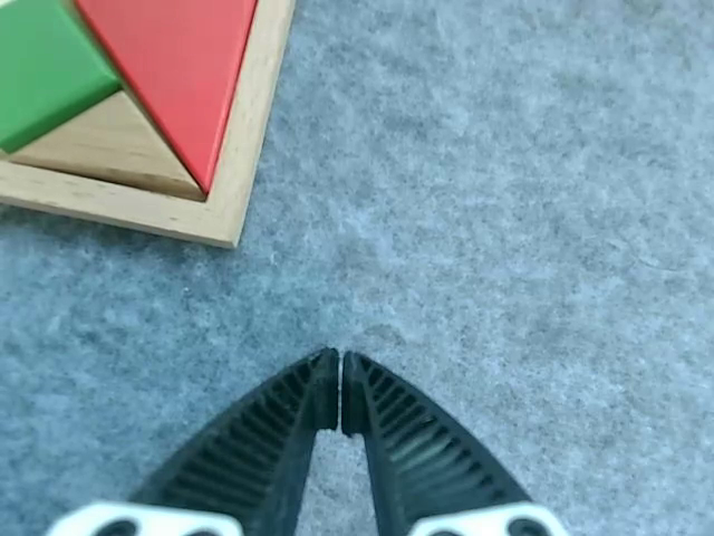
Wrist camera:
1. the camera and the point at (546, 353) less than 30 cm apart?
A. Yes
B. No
A
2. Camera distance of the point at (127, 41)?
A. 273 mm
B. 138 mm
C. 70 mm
B
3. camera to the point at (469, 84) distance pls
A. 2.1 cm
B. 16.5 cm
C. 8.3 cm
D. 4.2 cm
B
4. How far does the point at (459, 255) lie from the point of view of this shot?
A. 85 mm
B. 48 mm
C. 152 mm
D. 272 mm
C
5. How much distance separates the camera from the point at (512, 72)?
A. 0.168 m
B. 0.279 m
A
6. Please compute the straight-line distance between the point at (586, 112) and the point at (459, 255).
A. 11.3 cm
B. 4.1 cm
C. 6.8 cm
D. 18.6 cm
C
